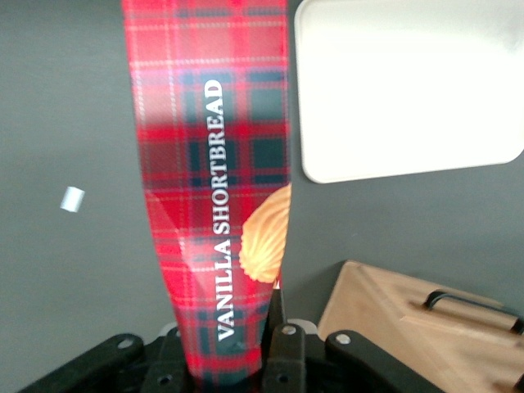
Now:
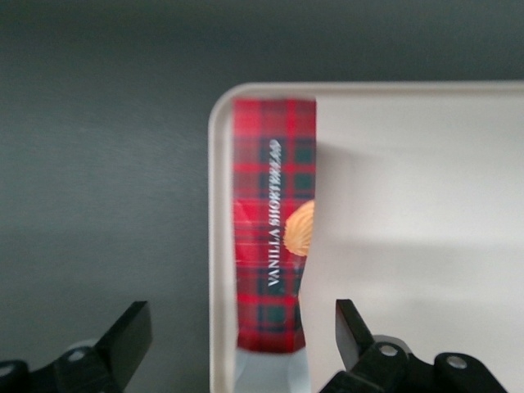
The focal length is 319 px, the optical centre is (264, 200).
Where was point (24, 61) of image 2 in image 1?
out of view
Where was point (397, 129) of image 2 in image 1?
[392, 19]
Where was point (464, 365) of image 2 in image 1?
on the gripper
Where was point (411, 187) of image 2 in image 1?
[398, 52]
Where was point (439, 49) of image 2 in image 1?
out of view
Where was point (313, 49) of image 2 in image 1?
out of view
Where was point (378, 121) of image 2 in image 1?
[383, 14]
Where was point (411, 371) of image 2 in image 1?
on the gripper
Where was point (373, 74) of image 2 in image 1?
out of view
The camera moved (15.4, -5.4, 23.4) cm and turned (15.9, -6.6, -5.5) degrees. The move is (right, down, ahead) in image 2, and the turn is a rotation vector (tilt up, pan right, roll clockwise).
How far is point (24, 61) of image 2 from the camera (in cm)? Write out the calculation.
Same point in image 1: out of view, so can't triangulate
Estimated depth: about 25.2 cm
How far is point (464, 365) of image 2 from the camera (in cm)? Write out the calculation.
Same point in image 1: it moves with the camera, so can't triangulate
Estimated depth: about 9.2 cm
